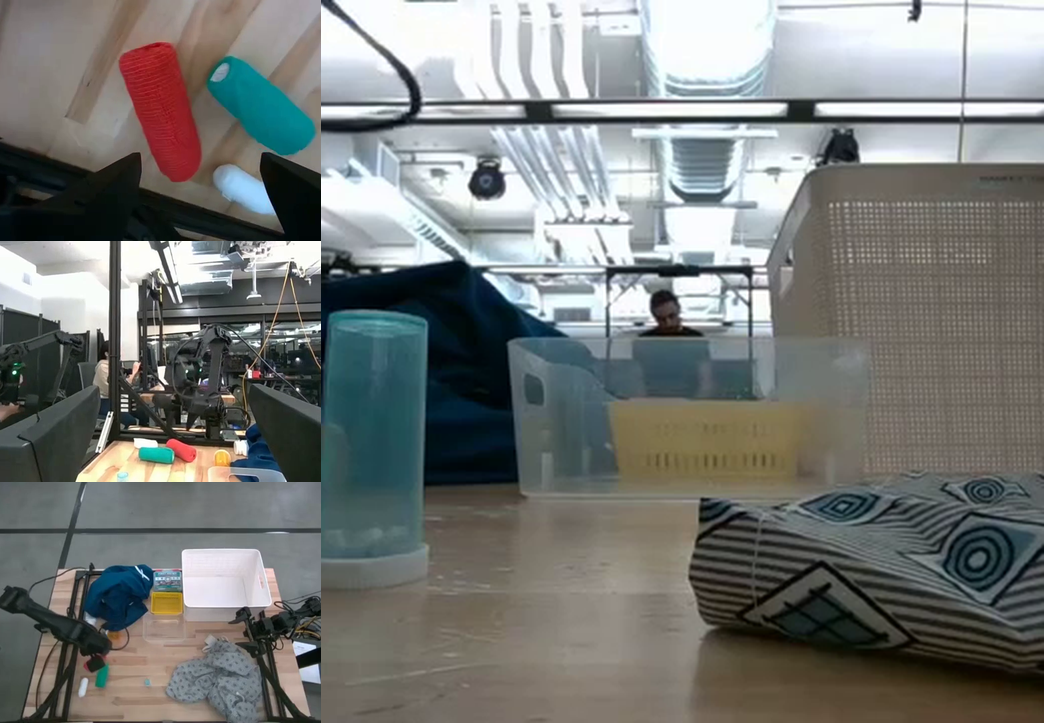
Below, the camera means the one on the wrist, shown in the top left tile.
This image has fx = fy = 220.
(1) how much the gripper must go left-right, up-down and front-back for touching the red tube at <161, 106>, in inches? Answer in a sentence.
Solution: It's 1.0 inches to the left, 0.7 inches up and 1.5 inches forward.
